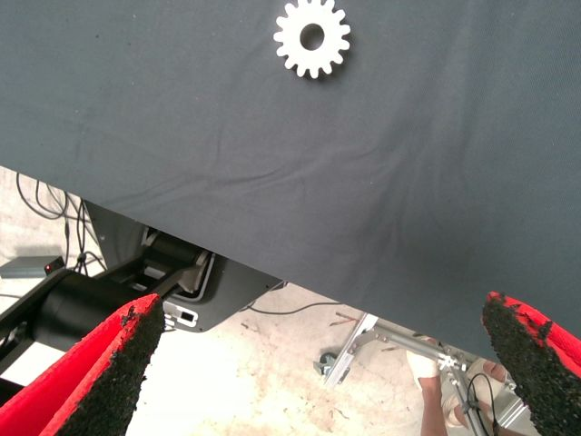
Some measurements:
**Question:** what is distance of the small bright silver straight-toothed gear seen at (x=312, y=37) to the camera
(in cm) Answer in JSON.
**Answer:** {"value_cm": 23.8}

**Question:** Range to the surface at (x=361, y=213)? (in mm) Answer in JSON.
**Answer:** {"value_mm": 294}

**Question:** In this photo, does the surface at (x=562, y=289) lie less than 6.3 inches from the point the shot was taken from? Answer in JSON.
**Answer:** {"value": false}

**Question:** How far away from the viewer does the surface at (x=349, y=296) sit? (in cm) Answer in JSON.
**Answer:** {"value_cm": 32.0}

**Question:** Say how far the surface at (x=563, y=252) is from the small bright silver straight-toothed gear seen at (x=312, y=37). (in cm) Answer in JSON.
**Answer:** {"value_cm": 27.3}

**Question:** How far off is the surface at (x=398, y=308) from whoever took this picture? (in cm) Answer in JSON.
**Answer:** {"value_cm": 32.1}

